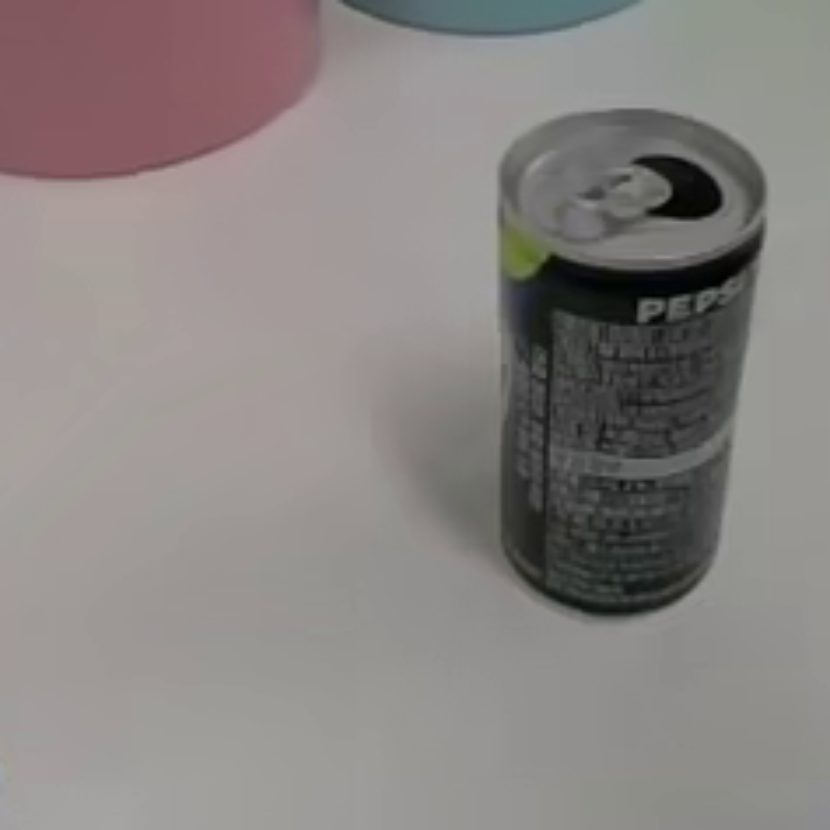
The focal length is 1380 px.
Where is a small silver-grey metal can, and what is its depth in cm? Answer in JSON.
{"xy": [632, 365], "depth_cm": 26.4}
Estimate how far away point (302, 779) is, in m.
0.281
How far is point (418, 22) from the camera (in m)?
0.519
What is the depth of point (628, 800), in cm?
27.8
